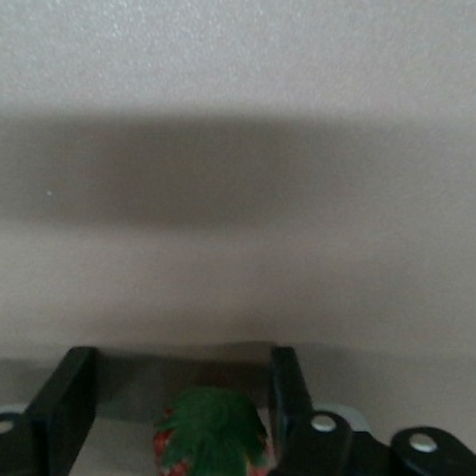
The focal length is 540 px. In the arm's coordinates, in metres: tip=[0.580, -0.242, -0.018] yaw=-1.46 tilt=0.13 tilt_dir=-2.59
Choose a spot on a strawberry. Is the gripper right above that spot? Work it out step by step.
Strawberry: at (212, 443)
Spot straight below the gripper: (180, 375)
Offset right in the picture ≈ 0.008 m
Offset up in the picture ≈ 0.002 m
Picture right, in the arm's axes = (cos(yaw), sin(yaw)) = (cos(-1.46), sin(-1.46)) = (0.111, -0.994)
Picture up, in the arm's axes = (-sin(yaw), cos(yaw)) = (0.994, 0.111)
Move = offset right × picture right + offset up × picture up = 0.008 × (0.111, -0.994) + 0.002 × (0.994, 0.111) = (0.003, -0.008) m
Goal = tip + move = (0.580, -0.242) + (0.003, -0.008) = (0.583, -0.250) m
Length of the move = √(0.003² + (-0.008)²) = 0.009 m
Lined up (within 0.02 m)? 0.009 < 0.02, so yes
